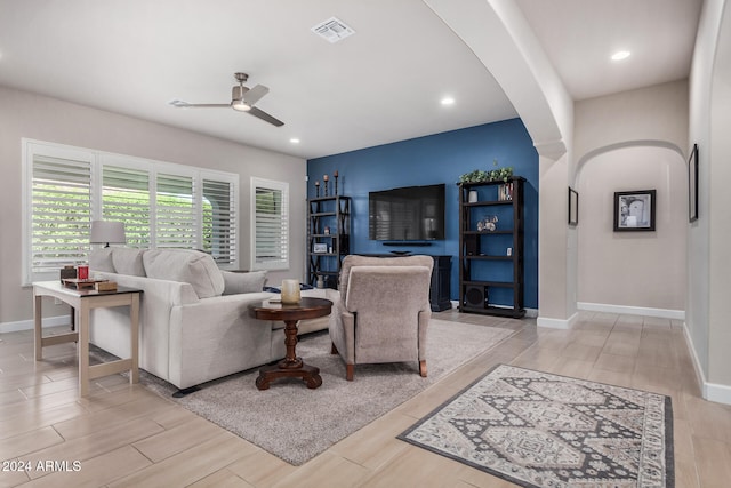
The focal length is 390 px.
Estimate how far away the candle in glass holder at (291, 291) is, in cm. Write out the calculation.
Edges: (290, 278), (290, 304)
True span ≈ 18.4 cm
Span in the image = 304 - 278 = 26 px
Distance = focal length × true span / span in the image = 390 × 18.4 / 26 = 276.0 cm
